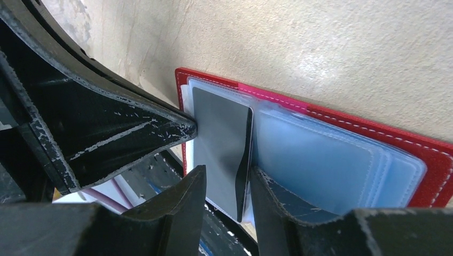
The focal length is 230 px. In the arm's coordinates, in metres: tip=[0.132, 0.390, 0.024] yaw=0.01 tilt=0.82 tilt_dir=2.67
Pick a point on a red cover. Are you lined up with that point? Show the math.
Red cover: at (433, 150)
Where the gripper would land if lowered straight down: (236, 166)
Gap right in the image ≈ 0.089 m
Gap up in the image ≈ 0.048 m
Image right, in the arm's axes = (cos(yaw), sin(yaw)) = (cos(0.01), sin(0.01)) = (1.000, 0.010)
Image up, in the arm's axes = (-sin(yaw), cos(yaw)) = (-0.010, 1.000)
Move = gap right × image right + gap up × image up = 0.089 × (1.000, 0.010) + 0.048 × (-0.010, 1.000) = (0.089, 0.049) m
New position = tip + move = (0.132, 0.390) + (0.089, 0.049) = (0.221, 0.439) m
Length of the move = √(0.089² + 0.049²) = 0.102 m
Lined up (within 0.02 m)? 0.102 ≥ 0.02, so no
